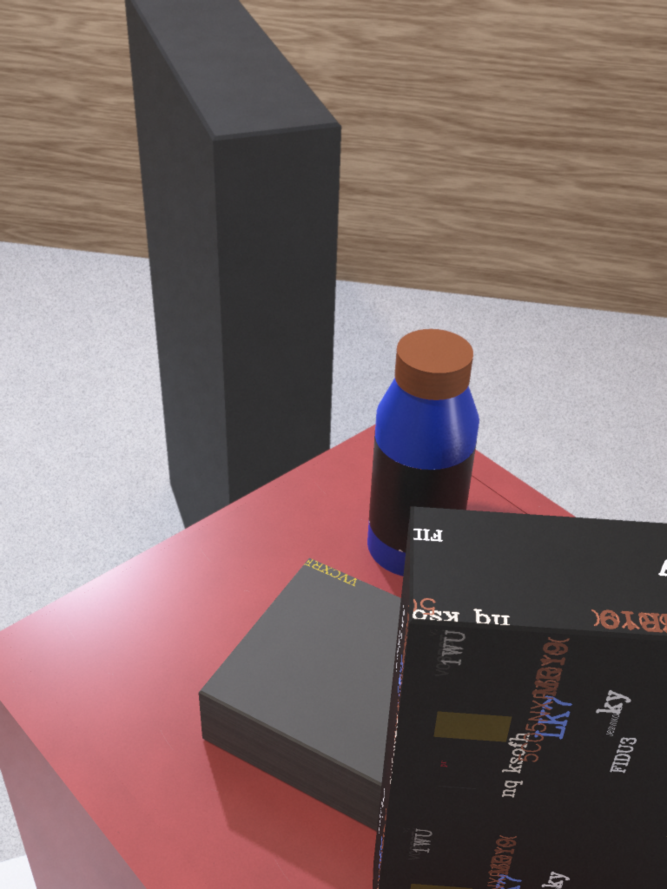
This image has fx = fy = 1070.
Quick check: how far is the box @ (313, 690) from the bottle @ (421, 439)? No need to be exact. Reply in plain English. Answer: The distance from the box @ (313, 690) to the bottle @ (421, 439) is 11 centimeters.
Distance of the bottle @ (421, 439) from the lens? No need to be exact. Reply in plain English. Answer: Looking through the camera, the bottle @ (421, 439) is about 42 centimeters away.
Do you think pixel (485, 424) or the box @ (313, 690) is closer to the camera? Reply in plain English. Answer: Comparing pixel (485, 424) and the box @ (313, 690), the smaller distance from the camera belongs to the box @ (313, 690).
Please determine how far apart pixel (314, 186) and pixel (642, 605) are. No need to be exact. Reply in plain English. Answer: distance from pixel (314, 186) to pixel (642, 605) is roughly 115 centimeters
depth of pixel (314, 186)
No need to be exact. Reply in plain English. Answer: The picture puts pixel (314, 186) at a depth of 133 centimeters.
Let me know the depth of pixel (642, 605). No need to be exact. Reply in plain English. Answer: Pixel (642, 605) appears at a camera distance of 23 centimeters.
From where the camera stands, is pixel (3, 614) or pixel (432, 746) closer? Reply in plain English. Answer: Comparing how far pixel (3, 614) and pixel (432, 746) are from the camera, the nearer is pixel (432, 746).
